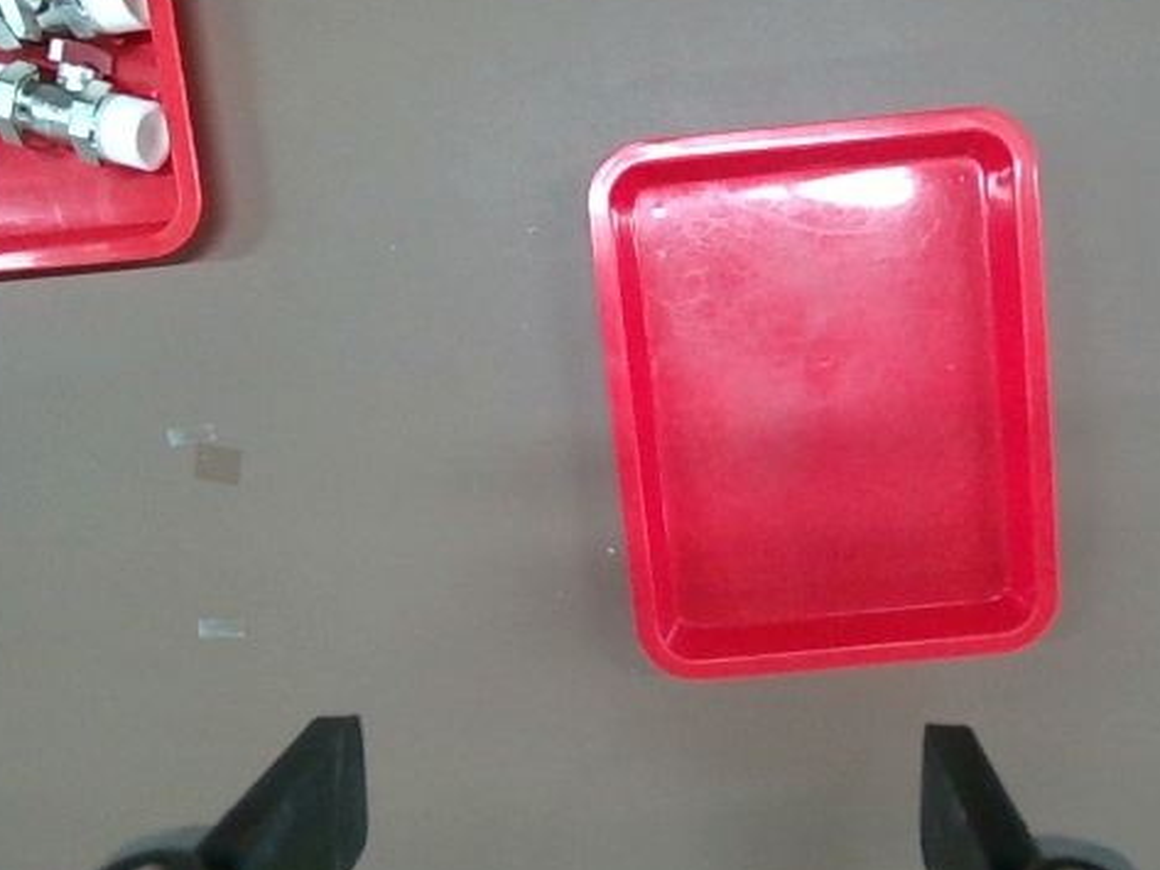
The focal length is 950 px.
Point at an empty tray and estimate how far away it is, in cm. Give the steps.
Pixel: (624, 422)
Endpoints: (808, 127), (856, 664)
Apparent size = √((856 − 808)² + (664 − 127)²) = 539 px
Actual size ≈ 32.9 cm
Depth = focal length × actual size / apparent size = 950 × 32.9 / 539 = 58.0 cm
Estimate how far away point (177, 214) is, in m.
0.565
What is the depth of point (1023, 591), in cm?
59.8
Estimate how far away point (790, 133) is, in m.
0.558
